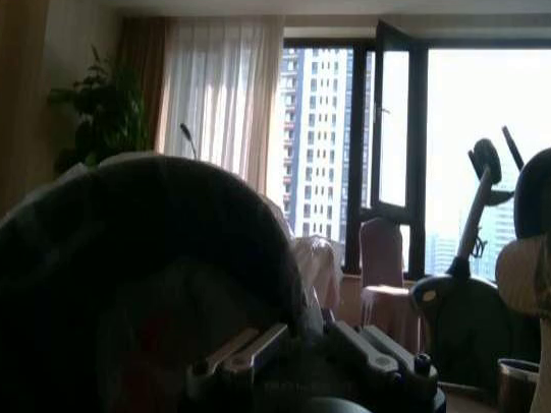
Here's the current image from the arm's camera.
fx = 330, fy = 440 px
**Question:** Let me know the depth of pixel 469,322. Answer in m. Reply in plain English.
**Answer:** Roughly 2.12 m.

**Question:** Let me know the depth of pixel 382,41. Answer in m. Reply in plain English.
**Answer:** Roughly 3.21 m.

**Question:** Let me know the depth of pixel 492,356. Answer in m. Reply in plain English.
**Answer:** Roughly 2.06 m.

**Question:** Let me know the depth of pixel 24,39. Answer in m. Reply in plain English.
**Answer:** Roughly 2.66 m.

**Question:** Let me know the depth of pixel 108,9. Answer in m. Reply in plain English.
**Answer:** Roughly 3.39 m.

**Question:** Let me know the depth of pixel 248,145. Answer in m. Reply in plain English.
**Answer:** Roughly 3.32 m.

**Question:** Pixel 528,385 closer than 0.6 m to the lens? Reply YES or NO.
**Answer:** NO

